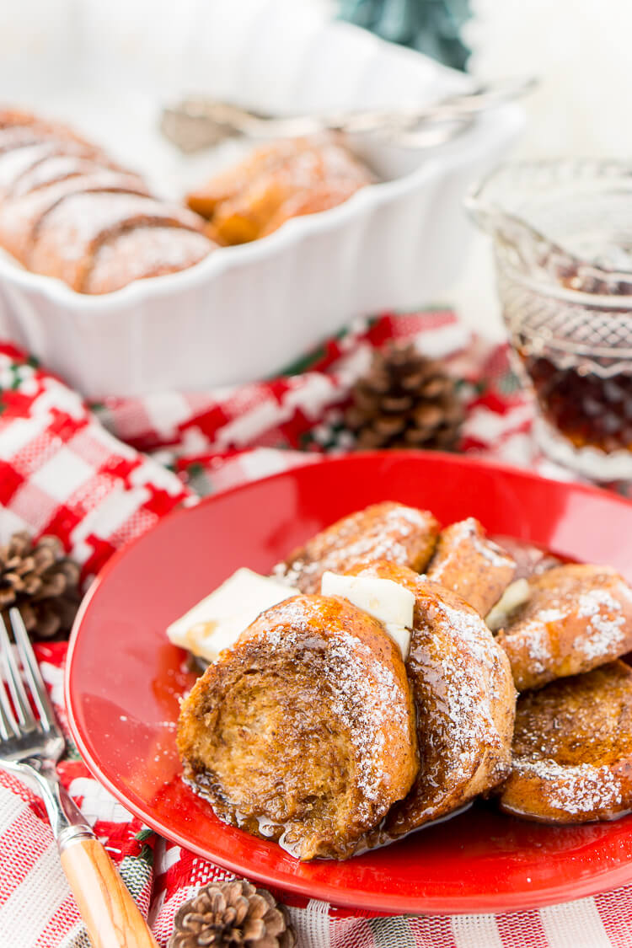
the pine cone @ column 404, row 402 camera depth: 0.587 metres
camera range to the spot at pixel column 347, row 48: 0.727 metres
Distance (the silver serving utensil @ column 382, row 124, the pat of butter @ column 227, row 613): 0.288 metres
